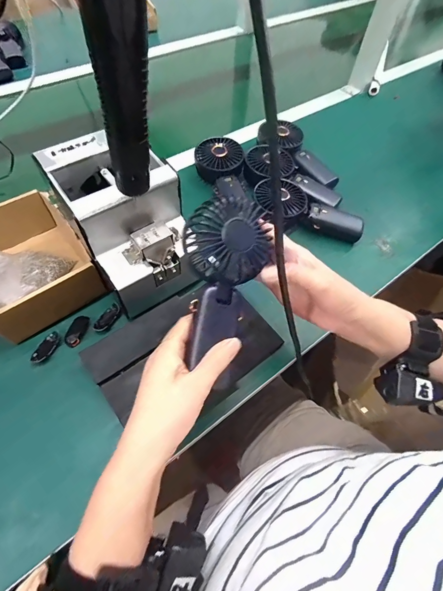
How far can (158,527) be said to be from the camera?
1.280ft

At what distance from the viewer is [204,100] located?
110.4 centimetres

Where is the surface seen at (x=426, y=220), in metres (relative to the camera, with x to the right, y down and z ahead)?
(0.554, -0.202, 0.840)

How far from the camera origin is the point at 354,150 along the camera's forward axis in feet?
2.864

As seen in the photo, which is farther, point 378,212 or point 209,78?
point 209,78

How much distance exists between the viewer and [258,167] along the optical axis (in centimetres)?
55.1

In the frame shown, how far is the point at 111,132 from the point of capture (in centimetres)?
25.1

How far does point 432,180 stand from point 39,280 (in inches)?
35.39

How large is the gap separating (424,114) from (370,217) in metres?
0.283

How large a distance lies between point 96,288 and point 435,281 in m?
0.879

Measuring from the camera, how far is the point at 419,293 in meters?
0.894

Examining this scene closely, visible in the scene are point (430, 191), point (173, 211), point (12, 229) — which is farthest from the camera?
point (430, 191)

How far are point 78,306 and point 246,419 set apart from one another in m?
0.361

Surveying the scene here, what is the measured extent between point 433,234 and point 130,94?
2.927ft

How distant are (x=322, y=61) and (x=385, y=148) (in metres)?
0.796

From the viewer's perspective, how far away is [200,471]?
1.767ft

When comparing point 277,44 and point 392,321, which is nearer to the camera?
point 392,321

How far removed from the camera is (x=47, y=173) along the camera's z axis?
0.351 m

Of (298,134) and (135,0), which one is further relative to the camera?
(298,134)

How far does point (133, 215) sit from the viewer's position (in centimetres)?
38.3

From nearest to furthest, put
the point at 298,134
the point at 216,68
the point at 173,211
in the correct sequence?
the point at 173,211, the point at 298,134, the point at 216,68

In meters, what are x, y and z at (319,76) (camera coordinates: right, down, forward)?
(0.434, -0.974, 1.383)

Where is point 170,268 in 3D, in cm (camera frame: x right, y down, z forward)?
(-6.4, -3.4, 39.1)
